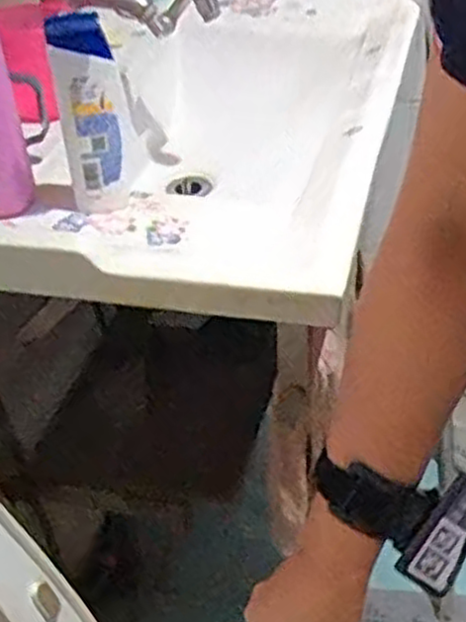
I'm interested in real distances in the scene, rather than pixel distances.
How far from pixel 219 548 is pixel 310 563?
89.4 centimetres

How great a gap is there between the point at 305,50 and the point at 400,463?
2.777 ft

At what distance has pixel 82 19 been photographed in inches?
24.65

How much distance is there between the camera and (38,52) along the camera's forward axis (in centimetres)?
75.8

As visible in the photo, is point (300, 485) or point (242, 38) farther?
point (242, 38)

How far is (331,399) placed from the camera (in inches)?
32.22

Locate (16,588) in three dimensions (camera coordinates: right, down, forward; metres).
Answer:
(-0.179, 0.229, 0.602)

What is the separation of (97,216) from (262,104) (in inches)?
18.41

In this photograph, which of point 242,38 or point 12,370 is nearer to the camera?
point 12,370

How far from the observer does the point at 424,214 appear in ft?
1.270

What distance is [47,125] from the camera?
0.808 meters

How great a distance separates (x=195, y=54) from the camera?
109.1 centimetres

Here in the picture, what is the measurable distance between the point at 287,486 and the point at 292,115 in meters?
0.515

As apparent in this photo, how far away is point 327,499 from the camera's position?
0.434m

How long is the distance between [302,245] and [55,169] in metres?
0.301

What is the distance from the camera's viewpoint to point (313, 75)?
112.8 centimetres

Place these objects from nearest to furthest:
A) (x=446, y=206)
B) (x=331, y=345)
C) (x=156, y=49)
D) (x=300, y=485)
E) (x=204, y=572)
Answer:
(x=446, y=206) → (x=331, y=345) → (x=300, y=485) → (x=156, y=49) → (x=204, y=572)

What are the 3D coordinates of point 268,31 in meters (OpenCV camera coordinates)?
(0.052, -0.389, 1.140)

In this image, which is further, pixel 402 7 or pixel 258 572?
pixel 258 572

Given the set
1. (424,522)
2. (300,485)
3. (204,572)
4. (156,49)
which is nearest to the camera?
(424,522)

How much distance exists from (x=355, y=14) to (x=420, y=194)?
86.1 centimetres

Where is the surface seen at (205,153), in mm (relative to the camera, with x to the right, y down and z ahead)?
(-38, -214, 1099)

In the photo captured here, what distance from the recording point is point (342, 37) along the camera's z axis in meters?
1.157
